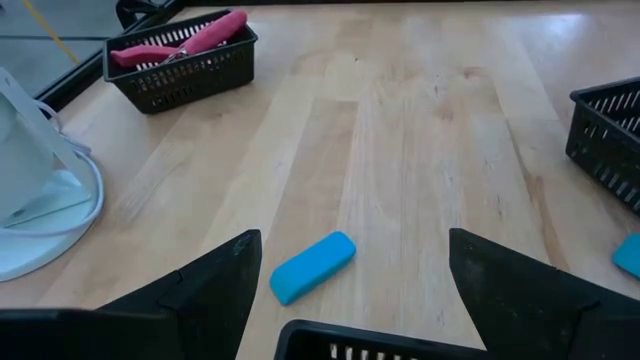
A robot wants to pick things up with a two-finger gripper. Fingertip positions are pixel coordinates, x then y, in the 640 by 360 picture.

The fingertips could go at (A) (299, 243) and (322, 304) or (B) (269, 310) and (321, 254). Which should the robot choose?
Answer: A

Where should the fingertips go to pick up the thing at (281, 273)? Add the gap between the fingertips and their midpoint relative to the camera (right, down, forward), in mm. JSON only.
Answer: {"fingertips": [[296, 245], [333, 294]], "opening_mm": 46, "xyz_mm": [-6, 57, 218]}

